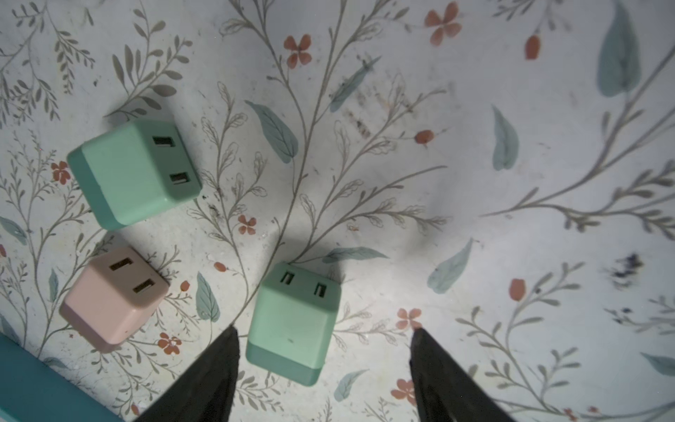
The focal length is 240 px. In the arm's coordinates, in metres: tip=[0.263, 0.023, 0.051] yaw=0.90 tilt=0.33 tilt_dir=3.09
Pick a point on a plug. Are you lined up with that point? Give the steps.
Plug: at (116, 295)
Where the gripper would land: (329, 311)
Offset right in the picture ≈ -0.119 m
Offset up in the picture ≈ -0.004 m
Picture right, in the arm's axes = (cos(yaw), sin(yaw)) = (cos(0.90), sin(0.90)) = (0.622, 0.783)
Picture up, in the arm's axes = (-sin(yaw), cos(yaw)) = (-0.783, 0.622)
Move = offset right · picture right + offset up · picture up = -0.119 · (0.622, 0.783) + (-0.004) · (-0.783, 0.622) = (-0.071, -0.096) m
Target = tip + move = (0.263, 0.023) + (-0.071, -0.096) = (0.192, -0.073) m
Distance to move = √((-0.071)² + (-0.096)²) = 0.119 m
Lined up (within 0.02 m)? 0.119 ≥ 0.02, so no
